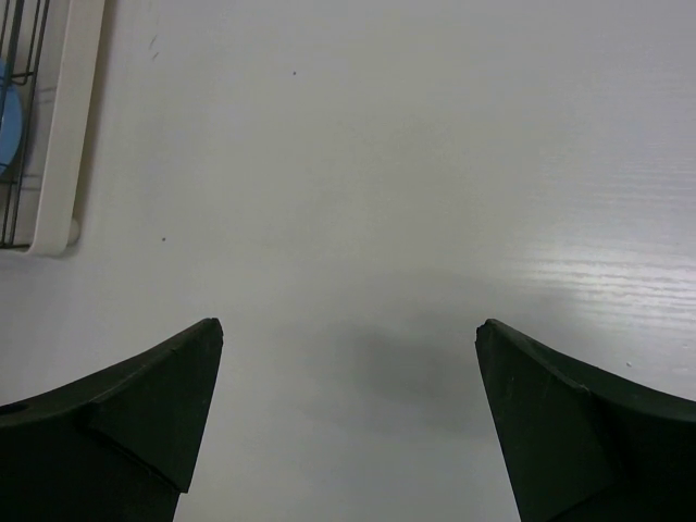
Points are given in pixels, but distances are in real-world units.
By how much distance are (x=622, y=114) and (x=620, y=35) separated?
0.049m

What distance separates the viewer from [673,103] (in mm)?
240

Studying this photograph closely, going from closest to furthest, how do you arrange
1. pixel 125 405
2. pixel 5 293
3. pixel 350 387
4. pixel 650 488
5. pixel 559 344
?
pixel 650 488 < pixel 125 405 < pixel 559 344 < pixel 350 387 < pixel 5 293

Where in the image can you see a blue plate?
[5,120]

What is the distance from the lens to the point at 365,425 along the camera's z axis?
0.301m

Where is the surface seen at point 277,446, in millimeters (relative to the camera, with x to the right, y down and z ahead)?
(-60, 139, 330)

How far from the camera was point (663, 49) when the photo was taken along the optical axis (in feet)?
0.801

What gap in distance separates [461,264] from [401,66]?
153 mm

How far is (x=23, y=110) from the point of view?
438mm

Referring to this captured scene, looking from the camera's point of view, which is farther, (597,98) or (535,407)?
(597,98)

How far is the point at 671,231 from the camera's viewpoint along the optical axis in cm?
23.5

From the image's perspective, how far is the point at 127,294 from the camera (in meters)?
0.413

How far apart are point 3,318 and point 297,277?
0.407 metres

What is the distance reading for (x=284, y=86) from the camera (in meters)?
0.354

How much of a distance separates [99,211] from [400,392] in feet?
1.188

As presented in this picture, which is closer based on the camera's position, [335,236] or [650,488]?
[650,488]

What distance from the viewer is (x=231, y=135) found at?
374mm

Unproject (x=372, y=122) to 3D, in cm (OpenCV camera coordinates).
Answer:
(1.2, -10.7, 31.8)
